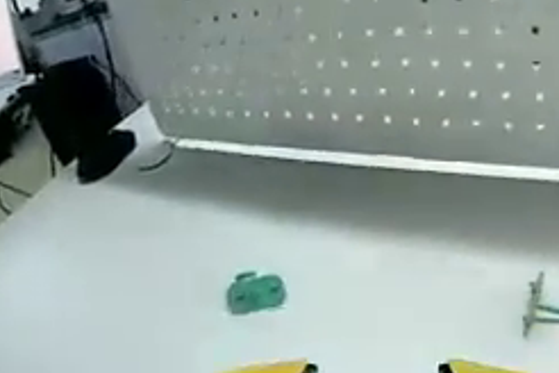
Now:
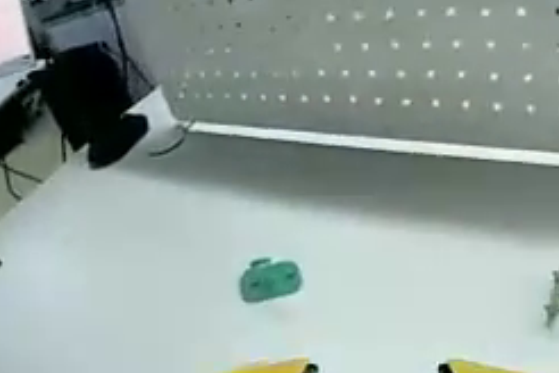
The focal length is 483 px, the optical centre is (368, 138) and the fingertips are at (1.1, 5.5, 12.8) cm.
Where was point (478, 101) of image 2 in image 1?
[457, 118]
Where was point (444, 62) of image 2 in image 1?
[424, 80]
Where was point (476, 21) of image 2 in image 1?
[454, 40]
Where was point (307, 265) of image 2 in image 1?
[291, 279]
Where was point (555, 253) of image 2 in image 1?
[533, 265]
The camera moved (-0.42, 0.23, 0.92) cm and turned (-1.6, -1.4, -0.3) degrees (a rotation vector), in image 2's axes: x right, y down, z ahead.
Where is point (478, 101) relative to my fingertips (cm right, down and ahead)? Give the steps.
Same point in image 1: (457, 118)
Lens distortion: small
Without the rotation = (457, 118) rotated by (1.6, 1.4, 0.3) degrees = (470, 105)
Disparity in x = 470 − 478 = -8 px, too small to triangulate
Depth ≈ 36.7 cm
Right of the camera ≈ 8.5 cm
Down from the camera ≈ -2.9 cm
From the fingertips = (right, down, depth) − fingertips = (8.5, -2.9, 36.7) − (1.1, 5.5, 12.8) = (7.4, -8.4, 23.9) cm
Would the fingertips close on that exact spot? no
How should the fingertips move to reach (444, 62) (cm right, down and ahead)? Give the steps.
Same point in image 1: (424, 80)
Lens distortion: small
Without the rotation = (424, 80) rotated by (1.6, 1.4, 0.3) degrees = (437, 66)
Disparity in x = 437 − 444 = -7 px, too small to triangulate
Depth ≈ 36.1 cm
Right of the camera ≈ 5.8 cm
Down from the camera ≈ -5.8 cm
From the fingertips = (right, down, depth) − fingertips = (5.8, -5.8, 36.1) − (1.1, 5.5, 12.8) = (4.7, -11.3, 23.3) cm
Would the fingertips close on that exact spot? no
